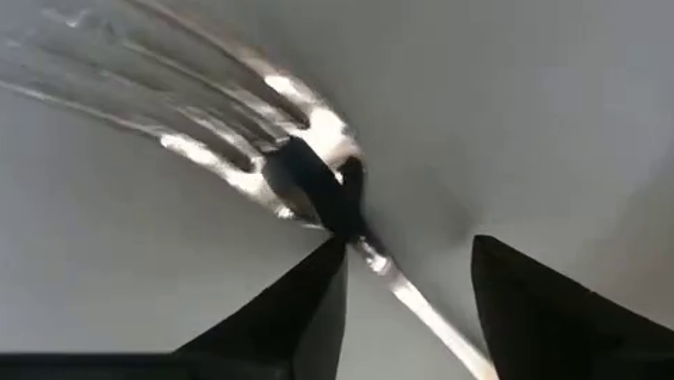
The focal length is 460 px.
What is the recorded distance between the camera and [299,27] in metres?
0.08

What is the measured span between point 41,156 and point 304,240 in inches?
2.08

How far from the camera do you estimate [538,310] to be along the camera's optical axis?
0.07 m

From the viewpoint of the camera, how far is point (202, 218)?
0.10m

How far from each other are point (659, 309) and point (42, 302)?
16.1cm

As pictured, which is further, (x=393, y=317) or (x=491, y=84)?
(x=393, y=317)

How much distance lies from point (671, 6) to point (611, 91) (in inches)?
0.73

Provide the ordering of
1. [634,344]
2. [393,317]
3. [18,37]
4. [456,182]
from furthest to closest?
[393,317]
[456,182]
[18,37]
[634,344]

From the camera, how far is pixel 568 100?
0.293ft

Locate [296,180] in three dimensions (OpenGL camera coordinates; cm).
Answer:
(-0.8, 0.2, -9.4)

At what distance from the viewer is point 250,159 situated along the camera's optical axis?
0.09 m

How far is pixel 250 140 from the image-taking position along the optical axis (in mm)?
90

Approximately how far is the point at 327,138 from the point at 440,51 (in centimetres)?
2.7

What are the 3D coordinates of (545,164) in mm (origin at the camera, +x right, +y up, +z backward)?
(46, 6, -97)

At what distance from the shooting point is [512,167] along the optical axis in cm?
9.7

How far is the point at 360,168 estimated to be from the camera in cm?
9.4

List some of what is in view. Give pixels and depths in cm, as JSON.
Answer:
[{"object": "tines", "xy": [171, 80], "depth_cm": 8.3}, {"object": "orange-handled fork", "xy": [282, 163], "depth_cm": 9.2}]

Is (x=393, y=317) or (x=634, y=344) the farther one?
(x=393, y=317)
